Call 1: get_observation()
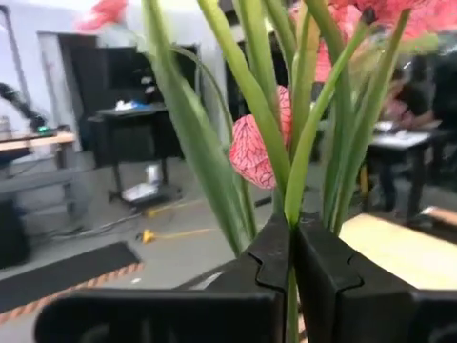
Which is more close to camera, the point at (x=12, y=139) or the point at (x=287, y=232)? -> the point at (x=287, y=232)
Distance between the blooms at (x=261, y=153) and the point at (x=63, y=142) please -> 9.5ft
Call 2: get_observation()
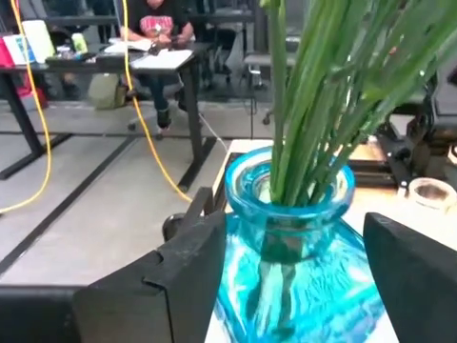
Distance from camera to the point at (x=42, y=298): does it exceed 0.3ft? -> no
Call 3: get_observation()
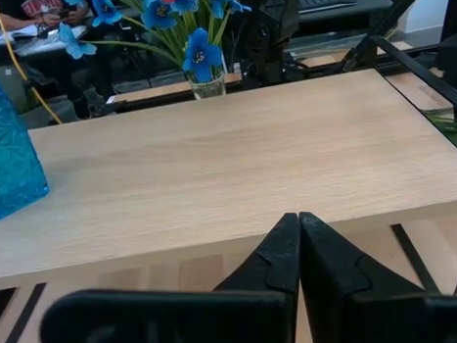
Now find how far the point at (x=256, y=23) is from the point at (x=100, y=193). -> 1.5ft
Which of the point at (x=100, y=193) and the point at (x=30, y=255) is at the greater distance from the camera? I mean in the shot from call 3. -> the point at (x=100, y=193)
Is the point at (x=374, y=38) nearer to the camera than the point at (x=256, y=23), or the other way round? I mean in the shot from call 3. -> the point at (x=374, y=38)
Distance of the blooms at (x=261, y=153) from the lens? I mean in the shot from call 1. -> 0.4ft
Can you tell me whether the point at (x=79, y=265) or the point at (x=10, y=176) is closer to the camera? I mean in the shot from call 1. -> the point at (x=79, y=265)
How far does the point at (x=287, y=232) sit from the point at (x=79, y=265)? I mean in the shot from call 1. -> 8.2ft
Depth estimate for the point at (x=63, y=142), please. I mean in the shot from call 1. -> 8.7ft
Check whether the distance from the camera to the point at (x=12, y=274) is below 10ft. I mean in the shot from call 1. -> yes
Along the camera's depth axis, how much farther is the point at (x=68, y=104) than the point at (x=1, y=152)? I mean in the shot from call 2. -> 3.0ft
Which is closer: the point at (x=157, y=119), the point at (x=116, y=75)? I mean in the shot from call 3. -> the point at (x=157, y=119)
